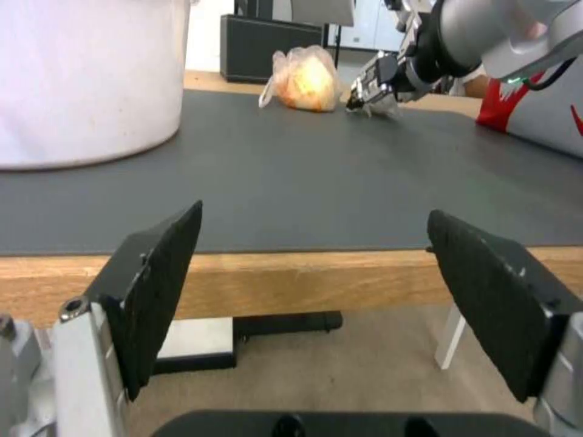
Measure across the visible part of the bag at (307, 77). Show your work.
Actual size: about 9.9 cm
Edge pixels: (272, 75), (338, 80)
Size in the image = sqrt((338 - 272)^2 + (80 - 75)^2) = 66 px
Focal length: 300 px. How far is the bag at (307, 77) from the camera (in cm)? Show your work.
Depth = focal length * actual size / size in the image = 300 * 9.9 / 66 = 45.0 cm
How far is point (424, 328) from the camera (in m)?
1.311
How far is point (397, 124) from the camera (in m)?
0.429
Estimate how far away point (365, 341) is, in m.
1.228
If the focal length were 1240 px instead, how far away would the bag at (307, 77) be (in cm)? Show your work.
Depth = focal length * actual size / size in the image = 1240 * 9.9 / 66 = 186.0 cm
